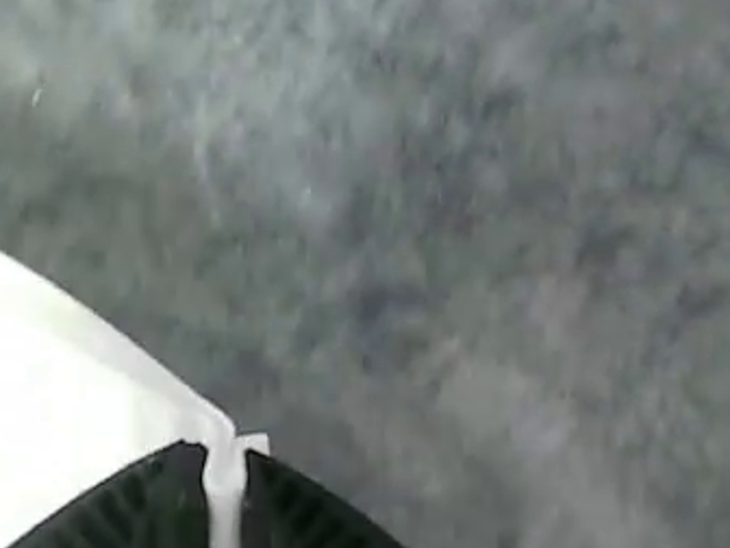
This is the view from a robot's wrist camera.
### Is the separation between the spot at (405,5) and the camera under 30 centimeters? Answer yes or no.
yes

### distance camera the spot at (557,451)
Its depth is about 15.9 centimeters.

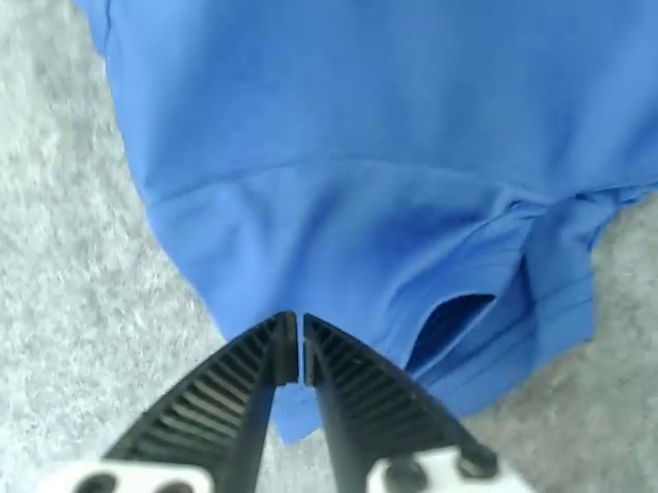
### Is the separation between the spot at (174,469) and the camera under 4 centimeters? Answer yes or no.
no

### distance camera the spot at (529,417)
Its depth is about 18.4 centimeters.

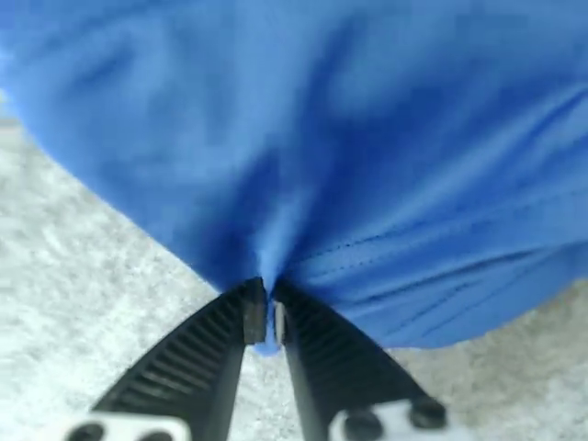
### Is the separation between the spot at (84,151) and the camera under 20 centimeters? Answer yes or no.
yes

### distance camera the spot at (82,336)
Its depth is about 13.4 centimeters.

